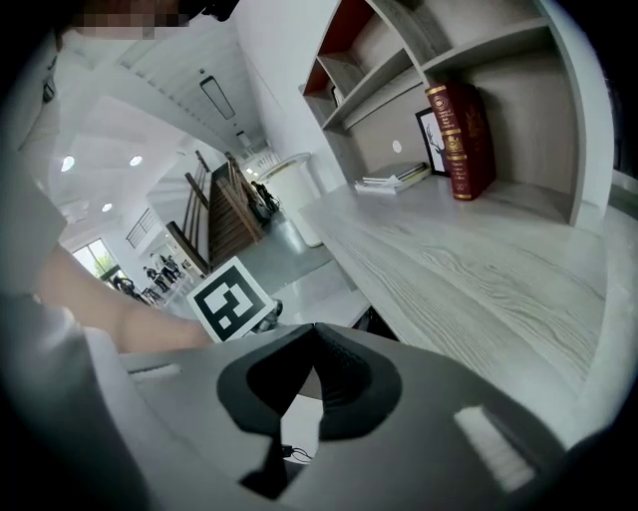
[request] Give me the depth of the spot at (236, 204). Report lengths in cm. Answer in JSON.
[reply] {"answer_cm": 234.5}
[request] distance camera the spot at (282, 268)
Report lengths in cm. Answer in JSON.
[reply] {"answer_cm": 139.8}
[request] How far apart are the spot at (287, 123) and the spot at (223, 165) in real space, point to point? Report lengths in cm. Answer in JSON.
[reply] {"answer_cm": 448.4}
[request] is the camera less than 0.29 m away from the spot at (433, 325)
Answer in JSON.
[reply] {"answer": true}
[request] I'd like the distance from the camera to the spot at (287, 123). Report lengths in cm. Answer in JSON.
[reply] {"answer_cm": 145.8}
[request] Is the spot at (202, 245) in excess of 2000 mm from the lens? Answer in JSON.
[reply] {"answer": true}
